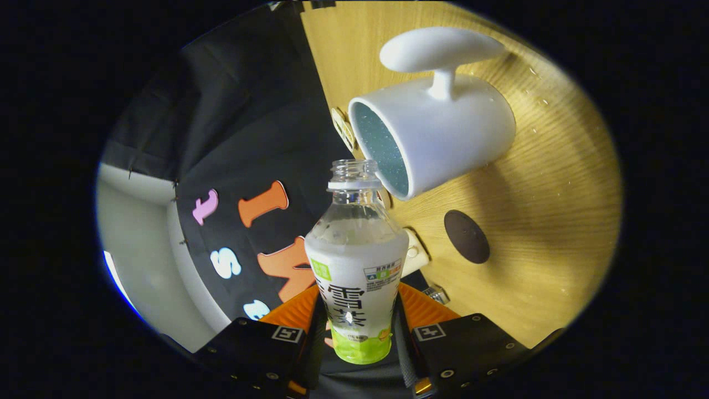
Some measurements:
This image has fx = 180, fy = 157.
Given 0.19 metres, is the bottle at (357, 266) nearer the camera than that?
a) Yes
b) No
a)

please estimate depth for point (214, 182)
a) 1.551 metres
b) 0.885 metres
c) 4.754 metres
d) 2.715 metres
b)

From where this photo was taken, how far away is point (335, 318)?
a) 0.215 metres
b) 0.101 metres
b)

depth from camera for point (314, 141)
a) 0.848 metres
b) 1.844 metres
a)

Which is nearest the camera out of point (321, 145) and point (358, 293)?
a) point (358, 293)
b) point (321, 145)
a)

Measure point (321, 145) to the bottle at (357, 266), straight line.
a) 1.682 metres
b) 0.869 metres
b)

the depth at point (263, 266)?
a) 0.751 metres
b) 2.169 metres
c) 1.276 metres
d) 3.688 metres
a)

